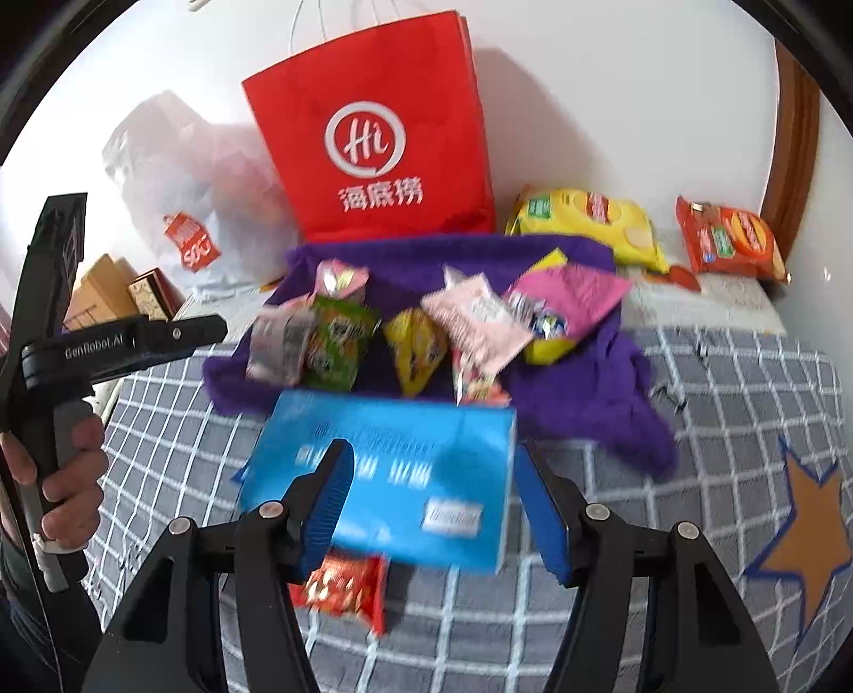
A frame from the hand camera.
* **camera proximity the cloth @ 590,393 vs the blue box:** the blue box
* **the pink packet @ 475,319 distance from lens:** 8.9 inches
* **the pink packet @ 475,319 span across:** 1.9 inches
